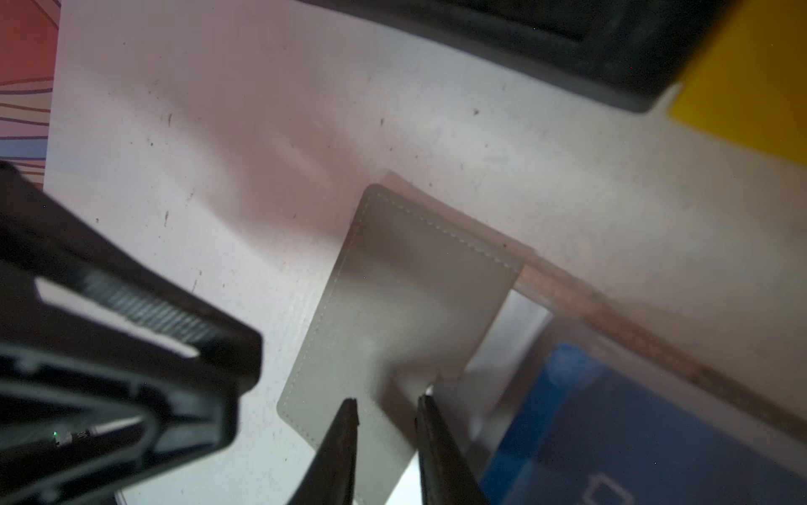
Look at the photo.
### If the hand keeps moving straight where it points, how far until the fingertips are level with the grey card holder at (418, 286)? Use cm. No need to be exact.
2 centimeters

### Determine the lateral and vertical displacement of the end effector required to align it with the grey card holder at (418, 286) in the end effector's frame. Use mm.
right 12 millimeters, up 33 millimeters

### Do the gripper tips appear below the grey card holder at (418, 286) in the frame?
yes

